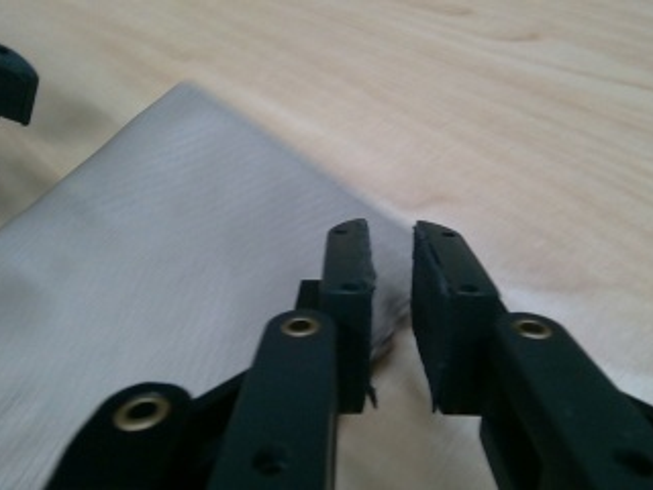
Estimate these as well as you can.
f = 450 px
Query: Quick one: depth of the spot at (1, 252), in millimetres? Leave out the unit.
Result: 150
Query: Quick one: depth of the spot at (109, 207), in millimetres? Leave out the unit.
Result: 156
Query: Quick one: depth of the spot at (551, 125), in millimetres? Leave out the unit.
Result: 158
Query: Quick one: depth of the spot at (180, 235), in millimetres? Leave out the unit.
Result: 147
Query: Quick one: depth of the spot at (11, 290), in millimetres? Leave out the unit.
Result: 145
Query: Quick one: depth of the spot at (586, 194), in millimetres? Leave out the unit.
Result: 141
